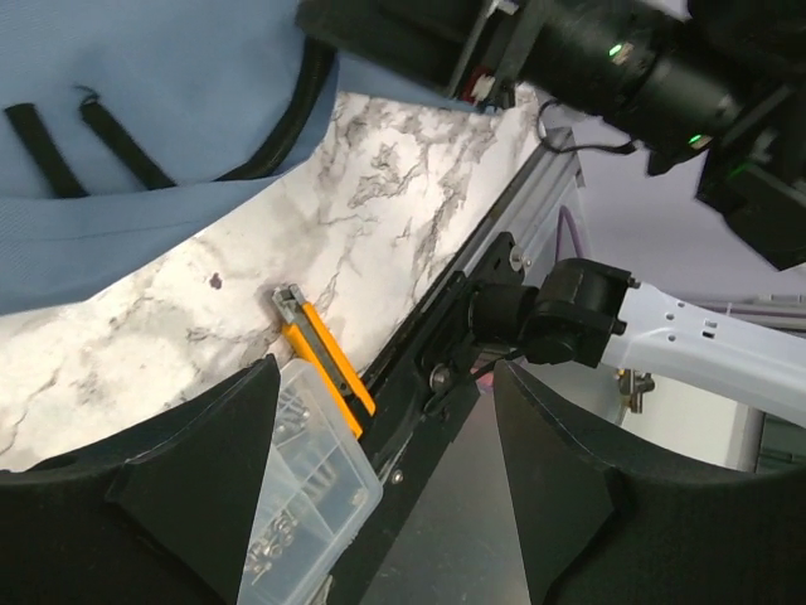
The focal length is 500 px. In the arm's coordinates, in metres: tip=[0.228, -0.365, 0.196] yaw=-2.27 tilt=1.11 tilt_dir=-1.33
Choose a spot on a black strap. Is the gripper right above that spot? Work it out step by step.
Black strap: pixel (23, 116)
Where the gripper would land: (139, 330)
Error right in the image ≈ -0.052 m
Error up in the image ≈ 0.095 m
Image right, in the arm's axes = (cos(yaw), sin(yaw)) = (cos(-2.27), sin(-2.27)) = (-0.644, -0.765)
Image up, in the arm's axes = (-sin(yaw), cos(yaw)) = (0.765, -0.644)
Move = error right × image right + error up × image up = -0.052 × (-0.644, -0.765) + 0.095 × (0.765, -0.644) = (0.106, -0.021) m
Goal = tip + move = (0.228, -0.365) + (0.106, -0.021) = (0.334, -0.386) m
Distance to move = √(0.106² + (-0.021)²) = 0.108 m
Lined up (within 0.02 m)? 0.108 ≥ 0.02, so no
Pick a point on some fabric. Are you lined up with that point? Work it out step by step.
Fabric: pixel (197, 74)
Where the gripper would land: (139, 330)
Error right in the image ≈ 0.011 m
Error up in the image ≈ 0.125 m
Image right, in the arm's axes = (cos(yaw), sin(yaw)) = (cos(-2.27), sin(-2.27)) = (-0.644, -0.765)
Image up, in the arm's axes = (-sin(yaw), cos(yaw)) = (0.765, -0.644)
Move = error right × image right + error up × image up = 0.011 × (-0.644, -0.765) + 0.125 × (0.765, -0.644) = (0.089, -0.089) m
Goal = tip + move = (0.228, -0.365) + (0.089, -0.089) = (0.317, -0.454) m
Distance to move = √(0.089² + (-0.089)²) = 0.126 m
Lined up (within 0.02 m)? 0.126 ≥ 0.02, so no
